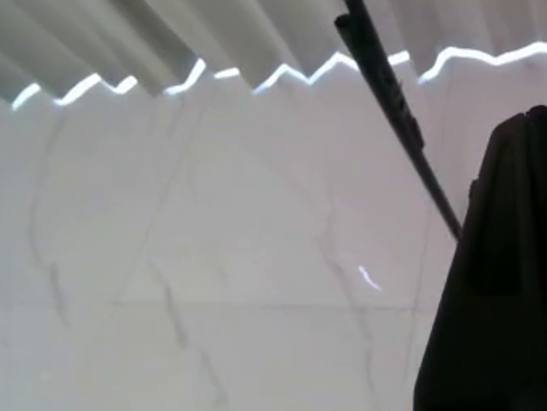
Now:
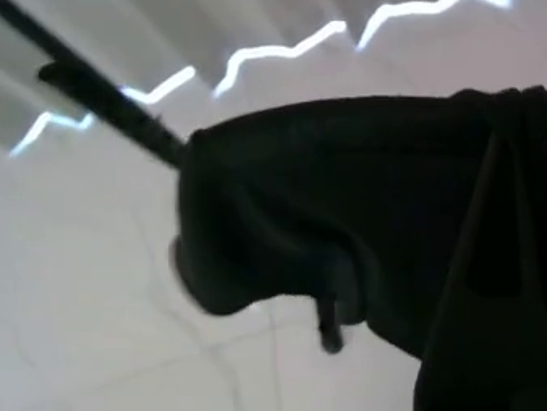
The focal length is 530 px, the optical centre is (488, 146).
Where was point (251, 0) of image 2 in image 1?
[478, 7]
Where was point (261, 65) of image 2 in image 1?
[465, 65]
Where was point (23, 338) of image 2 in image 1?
[219, 246]
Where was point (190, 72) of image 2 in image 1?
[405, 55]
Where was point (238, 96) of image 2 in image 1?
[439, 88]
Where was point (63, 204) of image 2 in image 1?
[276, 145]
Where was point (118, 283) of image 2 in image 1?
[299, 225]
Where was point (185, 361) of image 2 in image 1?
[333, 312]
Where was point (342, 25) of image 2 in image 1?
out of view
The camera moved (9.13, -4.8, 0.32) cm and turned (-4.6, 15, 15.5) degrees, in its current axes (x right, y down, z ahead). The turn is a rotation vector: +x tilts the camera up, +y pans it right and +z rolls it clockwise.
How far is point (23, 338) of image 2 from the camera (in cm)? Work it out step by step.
Same point in image 1: (219, 246)
Lens distortion: too large to triangulate
Estimated depth: about 114.5 cm
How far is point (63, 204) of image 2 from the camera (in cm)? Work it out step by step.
Same point in image 1: (276, 145)
Lens distortion: too large to triangulate
Estimated depth: about 127.2 cm
